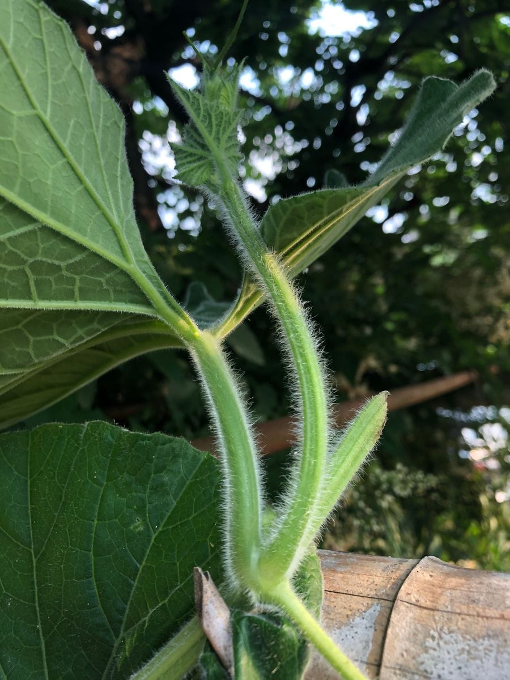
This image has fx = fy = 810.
Based on this photo, what's the distance between the main stem at x=308, y=380 and the narrow young leaf blade at x=351, y=204 (inches)? Return JSON.
=> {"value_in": 2.3}
